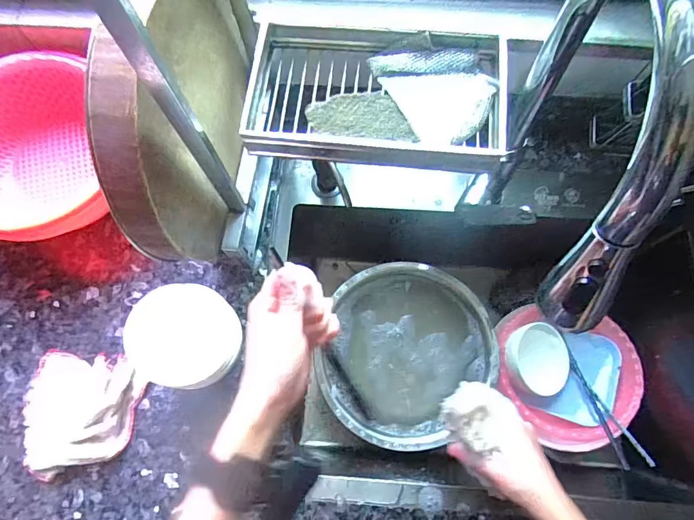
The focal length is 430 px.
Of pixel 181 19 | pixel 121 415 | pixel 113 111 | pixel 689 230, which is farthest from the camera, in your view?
pixel 689 230

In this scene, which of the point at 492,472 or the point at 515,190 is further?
the point at 515,190

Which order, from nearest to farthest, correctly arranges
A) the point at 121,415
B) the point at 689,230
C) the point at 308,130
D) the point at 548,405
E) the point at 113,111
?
the point at 113,111, the point at 308,130, the point at 121,415, the point at 689,230, the point at 548,405

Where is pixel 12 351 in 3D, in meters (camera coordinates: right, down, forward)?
(-0.443, 0.121, 0.574)

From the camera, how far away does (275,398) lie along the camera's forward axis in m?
0.338

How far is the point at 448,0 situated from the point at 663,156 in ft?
1.043

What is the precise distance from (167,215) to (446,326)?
0.475m

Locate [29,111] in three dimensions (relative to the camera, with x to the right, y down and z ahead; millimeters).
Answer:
(-441, -207, 601)

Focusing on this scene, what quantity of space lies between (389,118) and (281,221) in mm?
232

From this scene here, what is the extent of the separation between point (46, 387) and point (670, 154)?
675 millimetres

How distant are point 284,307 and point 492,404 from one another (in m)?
0.253

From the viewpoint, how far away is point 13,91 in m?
0.579

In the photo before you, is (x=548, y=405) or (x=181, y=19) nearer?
(x=181, y=19)

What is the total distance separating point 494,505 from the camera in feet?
1.614

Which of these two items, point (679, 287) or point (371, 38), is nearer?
point (371, 38)

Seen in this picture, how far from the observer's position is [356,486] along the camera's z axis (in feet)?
1.671

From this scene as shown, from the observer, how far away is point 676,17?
0.210 meters

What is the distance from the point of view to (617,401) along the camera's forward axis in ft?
2.094

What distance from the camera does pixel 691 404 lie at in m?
0.608

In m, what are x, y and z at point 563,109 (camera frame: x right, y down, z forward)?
(0.297, -0.206, 0.594)

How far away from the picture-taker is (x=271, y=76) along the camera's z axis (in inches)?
19.20

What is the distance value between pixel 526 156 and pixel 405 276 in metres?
0.260

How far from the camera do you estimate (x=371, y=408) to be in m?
0.658
